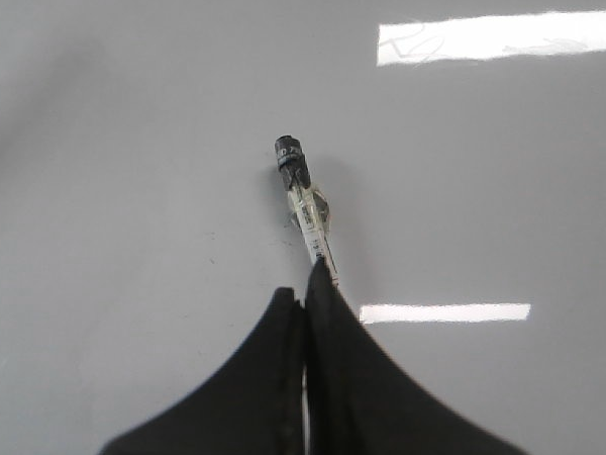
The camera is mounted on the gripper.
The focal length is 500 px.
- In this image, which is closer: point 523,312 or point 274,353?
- Point 274,353.
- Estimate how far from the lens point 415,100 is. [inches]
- 15.4 in.
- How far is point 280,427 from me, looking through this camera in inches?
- 2.4 in.
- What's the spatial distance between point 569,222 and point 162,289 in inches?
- 11.8 in.
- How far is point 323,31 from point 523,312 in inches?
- 10.6 in.
